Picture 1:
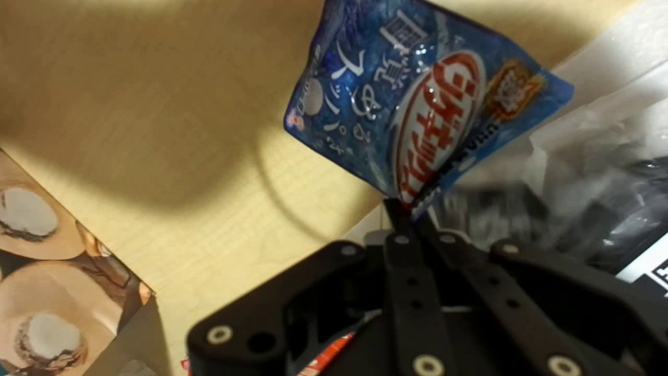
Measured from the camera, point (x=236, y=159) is 11.3 inches away.
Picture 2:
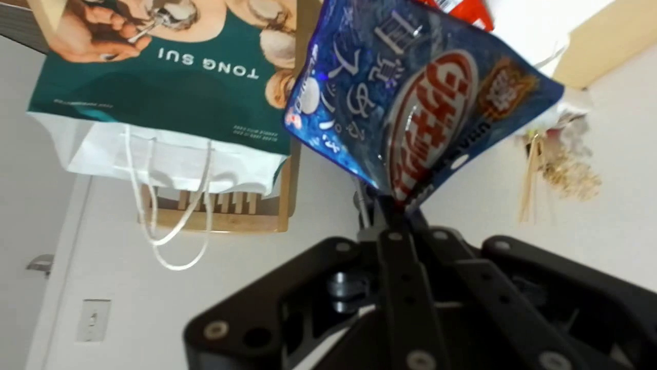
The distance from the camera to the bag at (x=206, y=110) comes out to 13.7 inches.
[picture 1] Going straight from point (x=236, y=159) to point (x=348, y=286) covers 7.6 inches.
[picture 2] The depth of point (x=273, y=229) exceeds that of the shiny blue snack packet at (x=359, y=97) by 48.5 inches.
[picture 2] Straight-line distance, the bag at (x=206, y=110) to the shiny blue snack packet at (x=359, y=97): 9.7 inches.
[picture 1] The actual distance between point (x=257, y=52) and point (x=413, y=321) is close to 8.5 inches.
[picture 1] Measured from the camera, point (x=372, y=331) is 3.5 inches away.
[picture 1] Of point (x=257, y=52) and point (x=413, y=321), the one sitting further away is point (x=257, y=52).
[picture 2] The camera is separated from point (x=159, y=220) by 51.0 inches.
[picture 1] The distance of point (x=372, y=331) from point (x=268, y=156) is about 8.2 inches.
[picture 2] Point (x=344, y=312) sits 4.8 inches from the camera.
